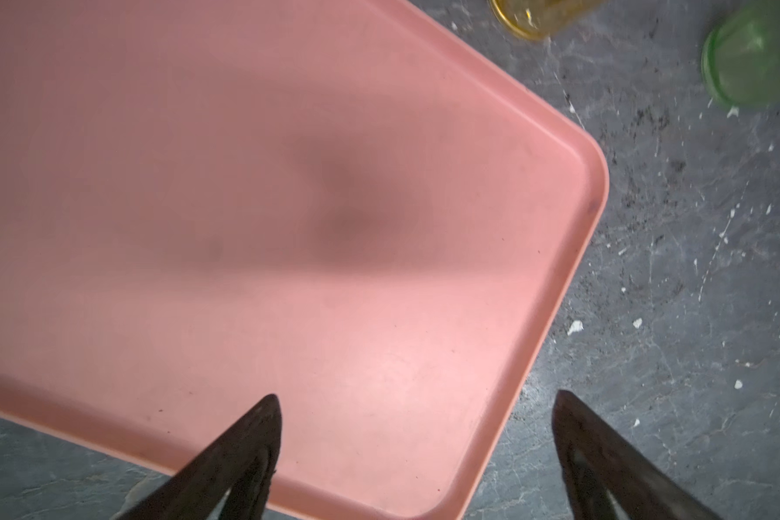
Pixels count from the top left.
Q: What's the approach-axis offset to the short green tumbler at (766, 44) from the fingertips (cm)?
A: 14.7
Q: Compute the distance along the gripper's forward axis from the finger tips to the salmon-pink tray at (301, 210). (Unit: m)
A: 0.102
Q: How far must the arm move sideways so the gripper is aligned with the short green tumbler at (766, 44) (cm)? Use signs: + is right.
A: +21.6
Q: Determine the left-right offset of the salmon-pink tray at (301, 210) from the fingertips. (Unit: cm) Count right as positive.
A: -6.7
